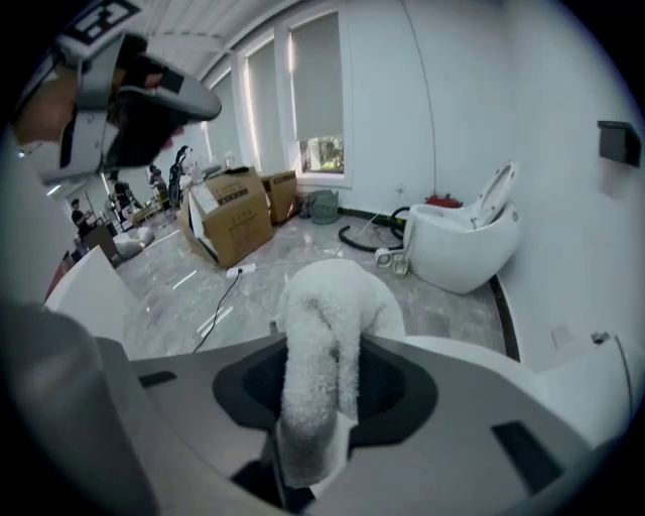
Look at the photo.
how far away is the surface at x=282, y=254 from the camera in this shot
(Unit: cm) 120.8 cm
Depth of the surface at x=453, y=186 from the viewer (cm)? 103.5 cm
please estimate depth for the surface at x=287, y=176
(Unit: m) 1.507 m
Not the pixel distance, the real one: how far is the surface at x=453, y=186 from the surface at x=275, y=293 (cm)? 166.6 cm
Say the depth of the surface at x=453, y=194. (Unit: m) 1.065 m
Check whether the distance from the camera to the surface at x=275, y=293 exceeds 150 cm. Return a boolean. False
